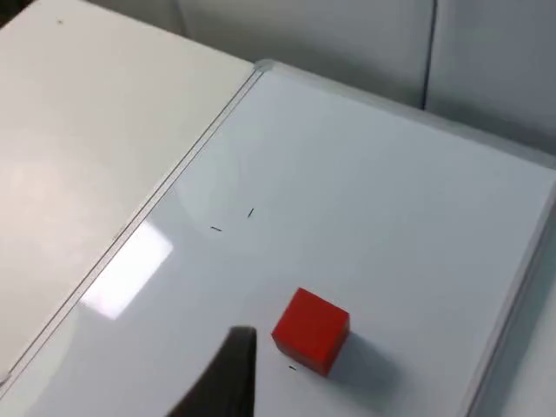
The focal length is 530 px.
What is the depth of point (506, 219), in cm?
52.0
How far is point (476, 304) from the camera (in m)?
0.482
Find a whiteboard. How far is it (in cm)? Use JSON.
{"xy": [402, 219], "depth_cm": 53.7}
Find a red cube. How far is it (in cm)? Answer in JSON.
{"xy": [311, 330], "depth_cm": 43.8}
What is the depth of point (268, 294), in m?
0.517
